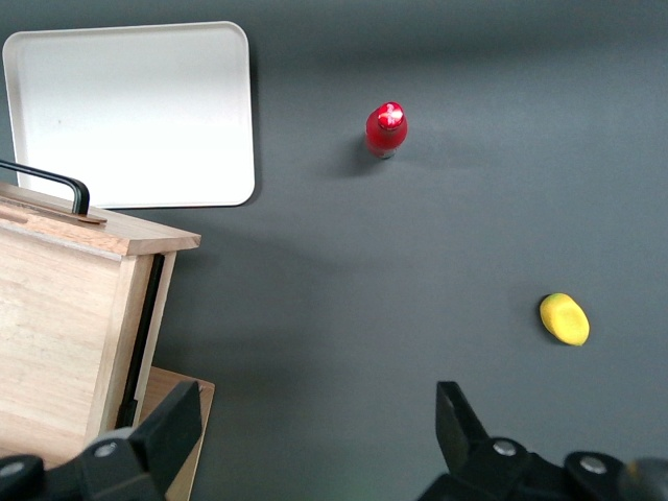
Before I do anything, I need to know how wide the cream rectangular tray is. Best guess: 383 millimeters.
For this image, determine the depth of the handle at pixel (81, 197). I'd estimate 364 millimeters.
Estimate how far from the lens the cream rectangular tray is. 621 millimeters, roughly.
